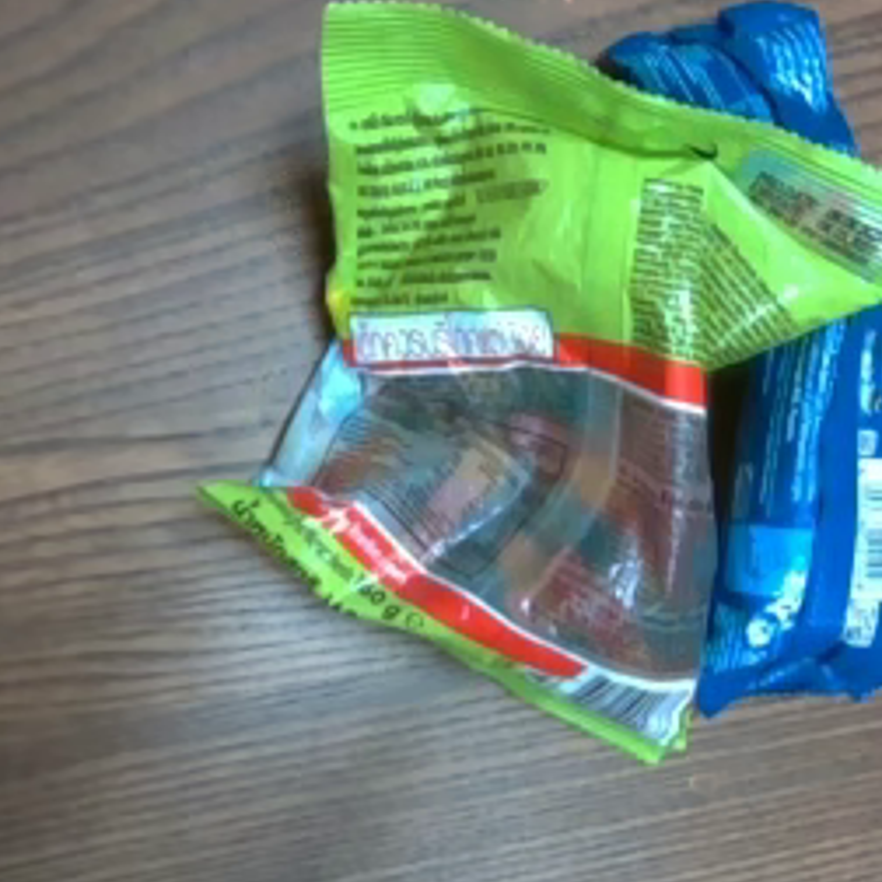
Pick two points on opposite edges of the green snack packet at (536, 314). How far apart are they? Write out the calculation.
Actual span ≈ 12.8 cm
Edges: (381, 622), (646, 97)
Apparent span = sqrt((646 - 381)^2 + (622 - 97)^2) = 588 px
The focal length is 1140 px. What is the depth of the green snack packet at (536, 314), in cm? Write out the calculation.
Distance from the camera = focal length * actual span / apparent span = 1140 * 12.8 / 588 = 24.8 cm
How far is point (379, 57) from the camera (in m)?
0.24
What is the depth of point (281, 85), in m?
0.29
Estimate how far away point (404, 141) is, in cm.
24.8
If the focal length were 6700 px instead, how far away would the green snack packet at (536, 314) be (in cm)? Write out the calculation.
Distance from the camera = focal length * actual span / apparent span = 6700 * 12.8 / 588 = 145.9 cm
